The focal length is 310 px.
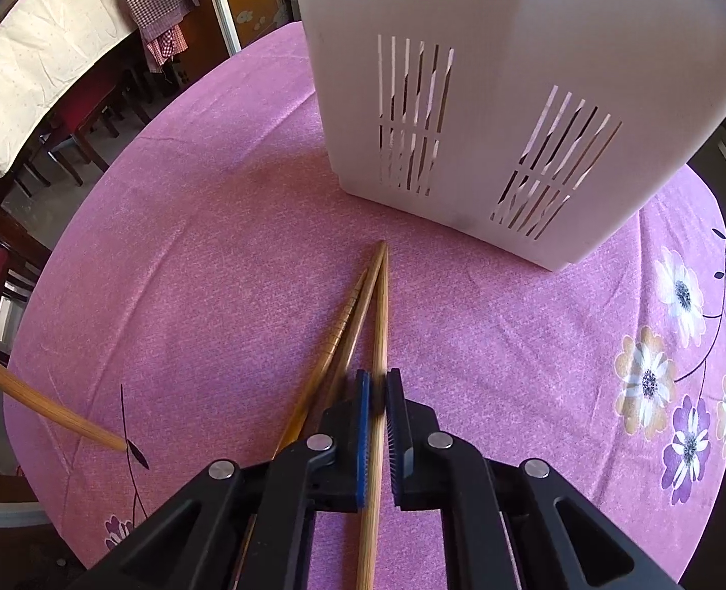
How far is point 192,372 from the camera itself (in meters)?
0.131

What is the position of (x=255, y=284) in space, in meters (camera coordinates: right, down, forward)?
(-0.052, -0.005, 0.146)

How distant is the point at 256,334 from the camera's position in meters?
0.137

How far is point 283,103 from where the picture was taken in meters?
0.200

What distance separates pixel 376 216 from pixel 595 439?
0.525 feet

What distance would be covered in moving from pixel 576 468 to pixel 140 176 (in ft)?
1.101

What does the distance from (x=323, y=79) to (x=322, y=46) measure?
0.052 ft

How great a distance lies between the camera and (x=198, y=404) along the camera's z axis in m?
0.126

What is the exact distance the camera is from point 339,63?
84mm

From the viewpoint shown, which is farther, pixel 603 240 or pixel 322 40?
pixel 603 240

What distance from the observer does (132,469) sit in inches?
4.44

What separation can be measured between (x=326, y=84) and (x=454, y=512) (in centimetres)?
13.5

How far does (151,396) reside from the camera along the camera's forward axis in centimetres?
12.7

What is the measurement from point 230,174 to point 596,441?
10.04 inches

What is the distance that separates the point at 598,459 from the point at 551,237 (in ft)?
0.365

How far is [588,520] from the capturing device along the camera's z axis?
4.2cm

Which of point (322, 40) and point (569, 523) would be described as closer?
point (569, 523)

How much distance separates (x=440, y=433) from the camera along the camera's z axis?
79 millimetres

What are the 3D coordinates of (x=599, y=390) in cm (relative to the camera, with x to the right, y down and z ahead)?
(11.7, 4.6, 11.7)

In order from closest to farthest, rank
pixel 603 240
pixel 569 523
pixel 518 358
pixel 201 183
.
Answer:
1. pixel 569 523
2. pixel 603 240
3. pixel 518 358
4. pixel 201 183

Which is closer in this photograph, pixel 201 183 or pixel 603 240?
pixel 603 240

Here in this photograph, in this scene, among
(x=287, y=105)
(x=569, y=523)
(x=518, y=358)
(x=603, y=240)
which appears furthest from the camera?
(x=287, y=105)

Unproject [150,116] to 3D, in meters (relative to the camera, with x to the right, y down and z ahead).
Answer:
(-1.348, -1.140, 1.387)
